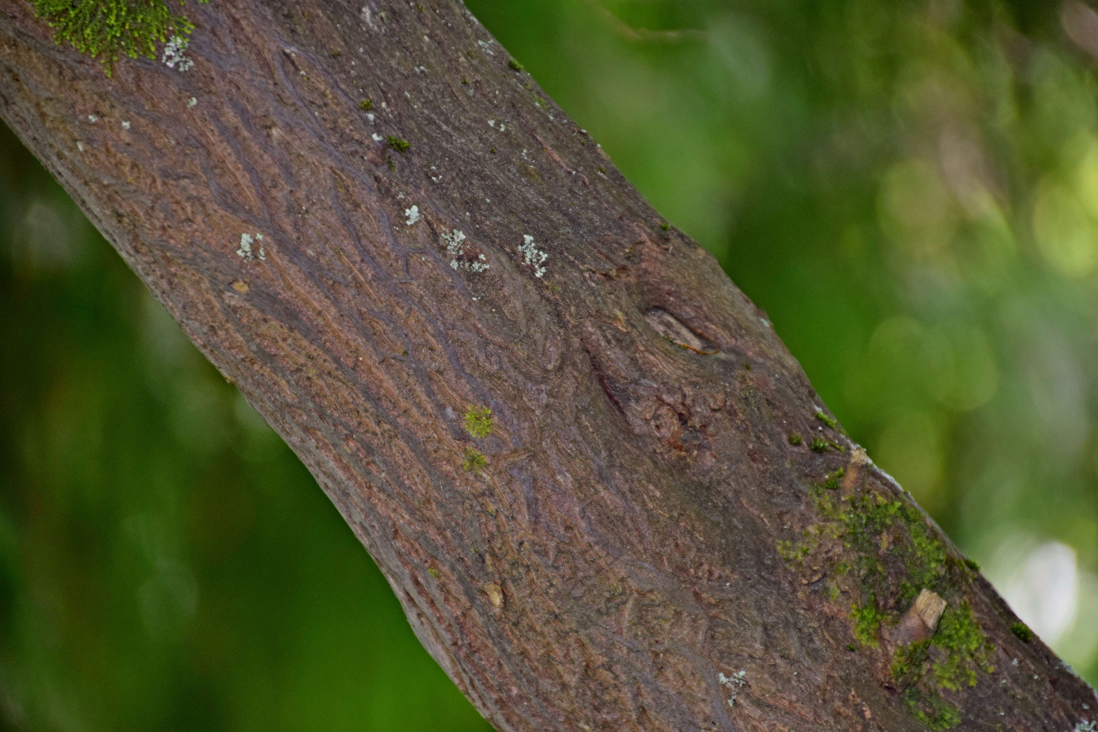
**Question:** how long the small bark scar at column 676, row 332 is?
**Answer:** 0.8 inches

